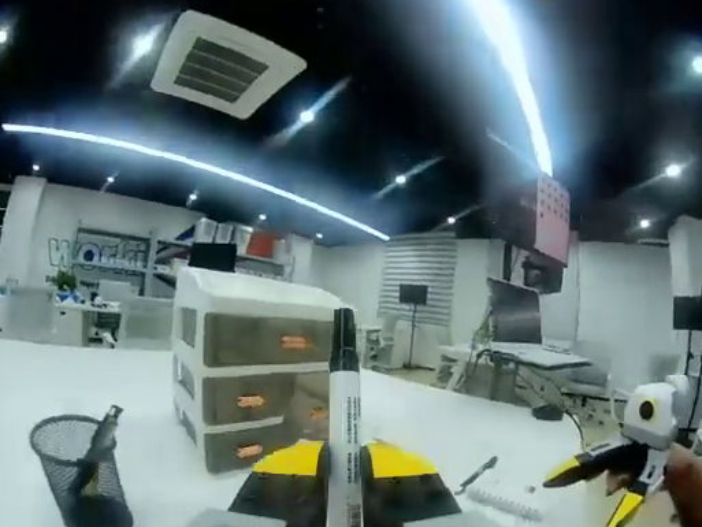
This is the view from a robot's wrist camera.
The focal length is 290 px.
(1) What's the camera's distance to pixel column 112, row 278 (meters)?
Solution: About 3.513 m
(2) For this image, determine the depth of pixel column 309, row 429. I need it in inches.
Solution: About 14.1 in
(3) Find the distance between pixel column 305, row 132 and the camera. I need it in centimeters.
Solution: About 293.8 cm
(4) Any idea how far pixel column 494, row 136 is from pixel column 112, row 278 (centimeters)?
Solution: About 511.2 cm
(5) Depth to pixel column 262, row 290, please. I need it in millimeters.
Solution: About 361 mm
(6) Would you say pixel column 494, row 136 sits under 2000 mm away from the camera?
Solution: Yes
